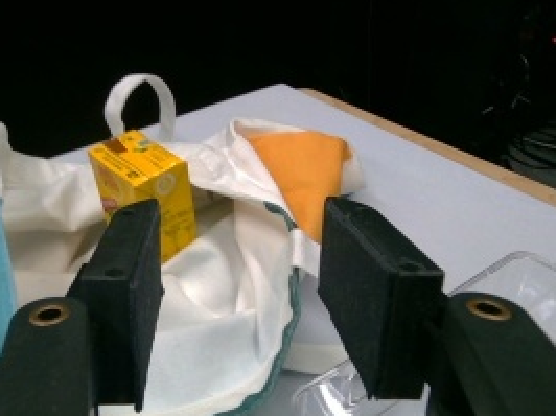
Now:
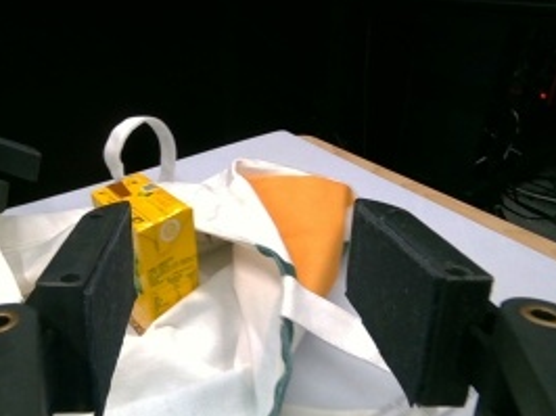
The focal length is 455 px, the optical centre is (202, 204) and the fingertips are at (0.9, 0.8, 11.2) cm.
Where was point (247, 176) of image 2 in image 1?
[246, 135]
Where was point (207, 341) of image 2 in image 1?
[211, 288]
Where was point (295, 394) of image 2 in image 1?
[299, 332]
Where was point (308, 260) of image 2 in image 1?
[306, 212]
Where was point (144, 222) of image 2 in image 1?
[139, 177]
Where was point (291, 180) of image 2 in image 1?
[288, 137]
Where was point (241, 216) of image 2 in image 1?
[243, 174]
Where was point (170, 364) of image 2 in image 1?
[175, 306]
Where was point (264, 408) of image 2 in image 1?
[267, 350]
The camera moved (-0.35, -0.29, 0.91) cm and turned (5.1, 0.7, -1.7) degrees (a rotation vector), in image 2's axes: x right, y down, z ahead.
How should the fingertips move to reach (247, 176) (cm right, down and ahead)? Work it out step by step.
Match in image 1: (246, 135)
Lens distortion: small
Corrected for the turn = (246, 135) rotated by (-5.1, -0.7, 1.7) degrees = (241, 177)
Parallax in x = 241 - 247 = -6 px, too small to triangulate
Depth by eye ≈ 35.8 cm
Right of the camera = (x - centre x) · depth / focal length = (247 - 202) · 35.8 / 455 = 3.5 cm
Down from the camera = (y - centre y) · depth / focal length = (176 - 204) · 35.8 / 455 = -2.2 cm
From the fingertips = (right, down, depth) - fingertips = (3.5, -2.2, 35.8) - (0.9, 0.8, 11.2) = (2.6, -3.0, 24.6) cm
Would the fingertips close on that exact spot? no
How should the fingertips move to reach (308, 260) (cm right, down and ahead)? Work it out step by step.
Match in image 1: (306, 212)
Lens distortion: small
Corrected for the turn = (306, 212) rotated by (-5.1, -0.7, 1.7) degrees = (300, 256)
Parallax in x = 300 - 308 = -8 px, too small to triangulate
Depth by eye ≈ 31.0 cm
Right of the camera = (x - centre x) · depth / focal length = (308 - 202) · 31.0 / 455 = 7.2 cm
Down from the camera = (y - centre y) · depth / focal length = (260 - 204) · 31.0 / 455 = 3.8 cm
From the fingertips = (right, down, depth) - fingertips = (7.2, 3.8, 31.0) - (0.9, 0.8, 11.2) = (6.3, 3.0, 19.8) cm
Would the fingertips close on that exact spot? no
